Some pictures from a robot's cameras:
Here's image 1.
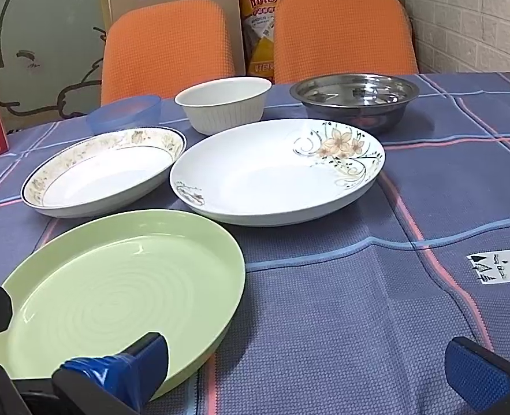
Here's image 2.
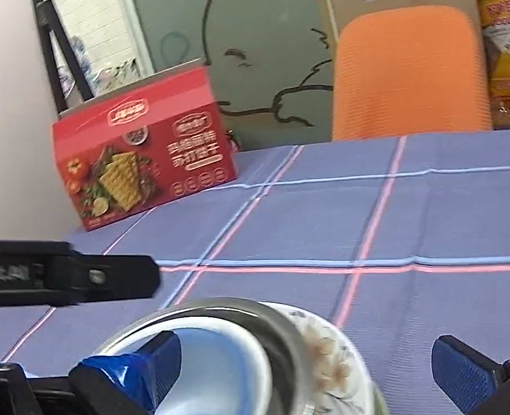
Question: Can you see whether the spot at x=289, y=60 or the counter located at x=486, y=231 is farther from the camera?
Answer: the spot at x=289, y=60

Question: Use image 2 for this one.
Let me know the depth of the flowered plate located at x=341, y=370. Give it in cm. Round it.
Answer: 18 cm

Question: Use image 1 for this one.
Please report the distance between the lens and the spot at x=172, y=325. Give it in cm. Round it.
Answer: 25 cm

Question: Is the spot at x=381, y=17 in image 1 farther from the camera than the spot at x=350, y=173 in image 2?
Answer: yes

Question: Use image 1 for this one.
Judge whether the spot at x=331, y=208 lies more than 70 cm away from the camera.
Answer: no

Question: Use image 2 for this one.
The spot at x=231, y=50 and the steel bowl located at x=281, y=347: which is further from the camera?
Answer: the spot at x=231, y=50

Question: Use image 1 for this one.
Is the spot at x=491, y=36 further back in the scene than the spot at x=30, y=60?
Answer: no

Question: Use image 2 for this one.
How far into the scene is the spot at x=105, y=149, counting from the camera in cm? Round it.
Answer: 53 cm

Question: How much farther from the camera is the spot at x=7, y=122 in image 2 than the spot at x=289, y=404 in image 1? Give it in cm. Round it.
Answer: 47 cm

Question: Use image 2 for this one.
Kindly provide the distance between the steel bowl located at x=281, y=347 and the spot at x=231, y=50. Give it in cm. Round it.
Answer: 160 cm

